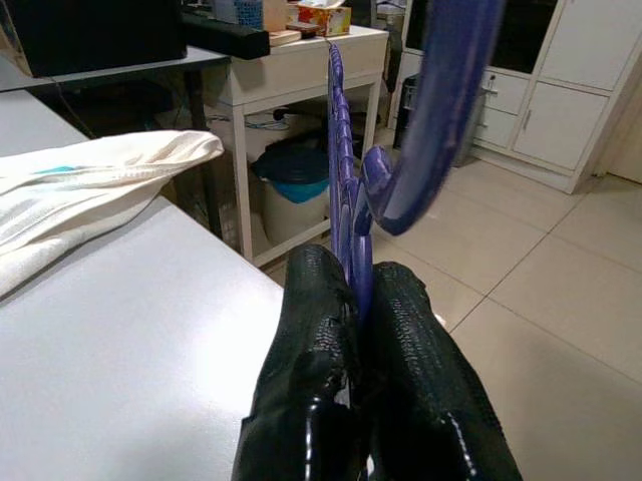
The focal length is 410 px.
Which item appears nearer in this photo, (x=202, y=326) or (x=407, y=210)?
(x=407, y=210)

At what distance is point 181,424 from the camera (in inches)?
8.17

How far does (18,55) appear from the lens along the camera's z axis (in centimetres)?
63.9

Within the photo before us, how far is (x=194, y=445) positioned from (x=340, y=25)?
1043 millimetres

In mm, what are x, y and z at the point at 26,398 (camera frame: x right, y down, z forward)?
(-154, 84, 214)

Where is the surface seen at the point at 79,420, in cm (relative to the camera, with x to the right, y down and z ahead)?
(-12.2, 9.3, 20.6)

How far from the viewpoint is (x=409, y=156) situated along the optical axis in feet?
0.183

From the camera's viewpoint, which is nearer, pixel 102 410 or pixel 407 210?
pixel 407 210

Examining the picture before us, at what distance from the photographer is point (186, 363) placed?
0.238 m

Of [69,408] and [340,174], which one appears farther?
[69,408]

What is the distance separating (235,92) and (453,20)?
89.8 centimetres

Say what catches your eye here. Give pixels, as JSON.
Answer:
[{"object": "hanger", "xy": [337, 151]}]

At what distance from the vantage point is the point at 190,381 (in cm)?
22.9

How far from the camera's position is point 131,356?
23.9 centimetres

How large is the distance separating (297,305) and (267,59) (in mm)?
913

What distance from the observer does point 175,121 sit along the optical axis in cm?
94.7

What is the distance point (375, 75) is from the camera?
3.746 ft

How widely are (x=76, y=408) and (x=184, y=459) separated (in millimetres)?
66
